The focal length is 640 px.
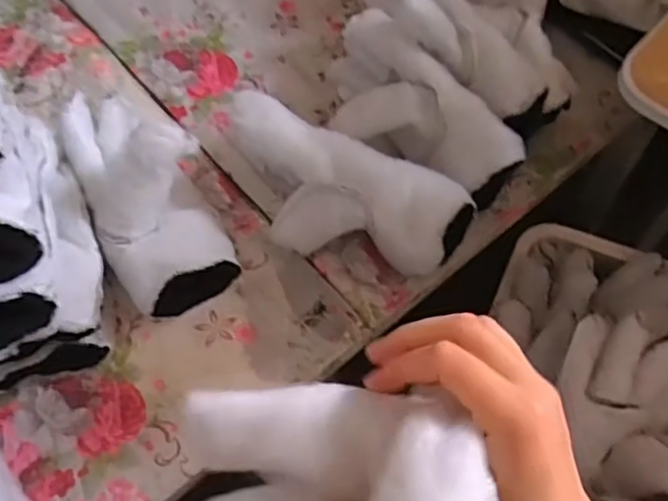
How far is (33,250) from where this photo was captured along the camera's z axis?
1.501 ft

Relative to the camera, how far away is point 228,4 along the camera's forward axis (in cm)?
77.7

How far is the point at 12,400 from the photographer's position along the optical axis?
0.569 metres

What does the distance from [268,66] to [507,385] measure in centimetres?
55.9

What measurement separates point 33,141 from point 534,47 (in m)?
0.463

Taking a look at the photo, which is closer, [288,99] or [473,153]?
[473,153]

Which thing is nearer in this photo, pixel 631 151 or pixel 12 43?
pixel 12 43

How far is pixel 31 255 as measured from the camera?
458 millimetres

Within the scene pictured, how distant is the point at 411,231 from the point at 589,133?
263mm

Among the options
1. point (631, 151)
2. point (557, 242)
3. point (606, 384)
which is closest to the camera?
point (606, 384)

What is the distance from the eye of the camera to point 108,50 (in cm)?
75.5

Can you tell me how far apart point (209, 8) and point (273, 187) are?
0.872 ft

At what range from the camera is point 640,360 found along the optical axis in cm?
56.2

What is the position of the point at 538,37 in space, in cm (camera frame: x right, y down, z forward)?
(19.4, -20.1, 62.0)

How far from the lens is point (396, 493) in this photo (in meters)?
0.255

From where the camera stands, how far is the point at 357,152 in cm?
56.7

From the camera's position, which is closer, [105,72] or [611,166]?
[105,72]

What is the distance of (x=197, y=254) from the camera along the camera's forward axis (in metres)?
0.564

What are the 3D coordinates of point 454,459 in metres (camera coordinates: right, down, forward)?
(0.049, 0.086, 0.259)

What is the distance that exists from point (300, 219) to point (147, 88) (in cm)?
27.2

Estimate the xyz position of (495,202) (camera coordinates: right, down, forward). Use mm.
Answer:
(160, -46, 638)

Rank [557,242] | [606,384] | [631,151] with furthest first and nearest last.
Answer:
[631,151] > [557,242] > [606,384]

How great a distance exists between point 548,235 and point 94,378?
0.488m
